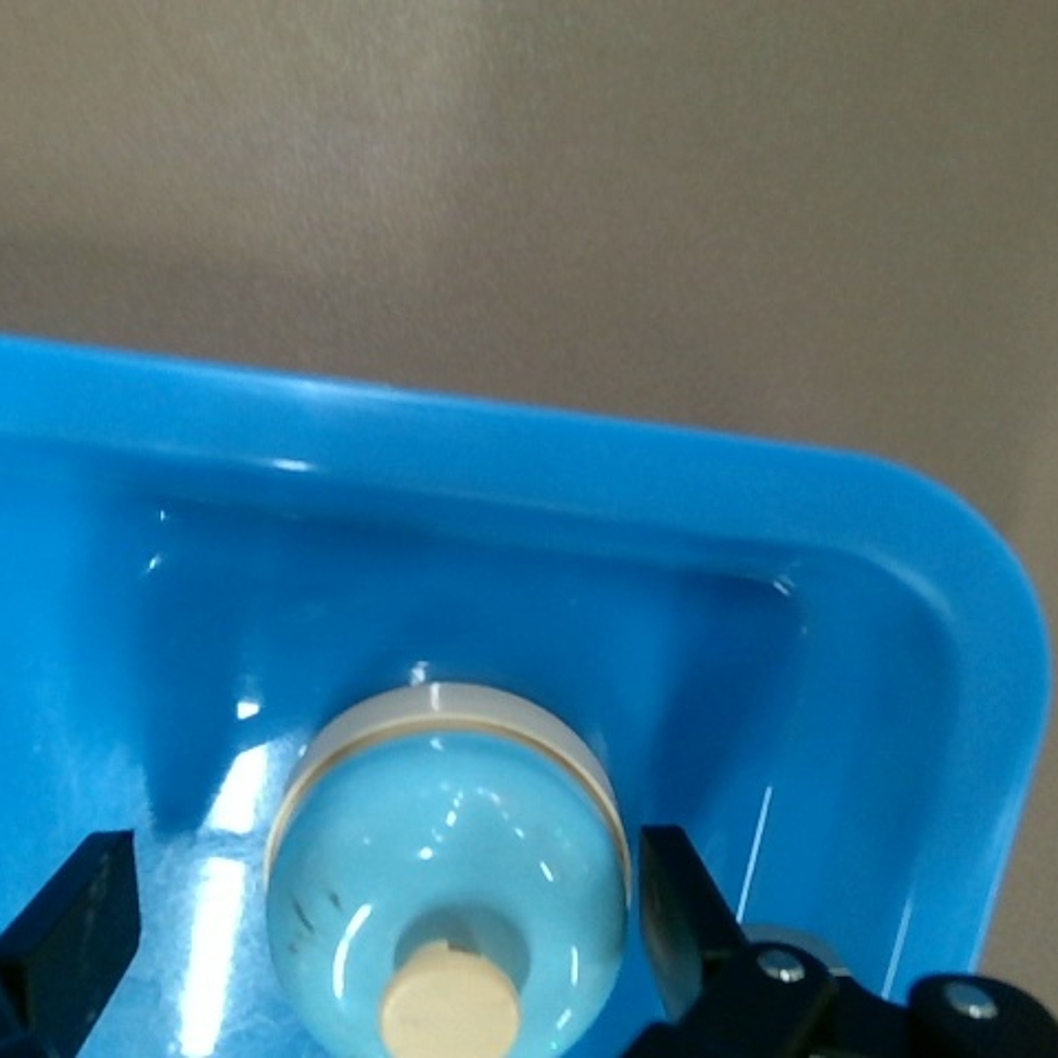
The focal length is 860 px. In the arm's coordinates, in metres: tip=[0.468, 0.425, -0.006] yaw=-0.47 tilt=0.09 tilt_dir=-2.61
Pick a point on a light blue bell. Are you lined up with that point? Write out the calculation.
Light blue bell: pixel (450, 849)
Spot straight below the gripper: (387, 842)
Error right in the picture ~ 0.013 m
Error up in the picture ~ 0.022 m
Picture right, in the arm's axes = (cos(yaw), sin(yaw)) = (cos(-0.47), sin(-0.47)) = (0.892, -0.453)
Picture up, in the arm's axes = (-sin(yaw), cos(yaw)) = (0.453, 0.892)
Move = error right * picture right + error up * picture up = 0.013 * (0.892, -0.453) + 0.022 * (0.453, 0.892) = (0.022, 0.014) m
Goal = tip + move = (0.468, 0.425) + (0.022, 0.014) = (0.490, 0.439) m
Length of the move = sqrt(0.022**2 + 0.014**2) = 0.026 m
Lined up (within 0.02 m)? 0.026 >= 0.02, so no
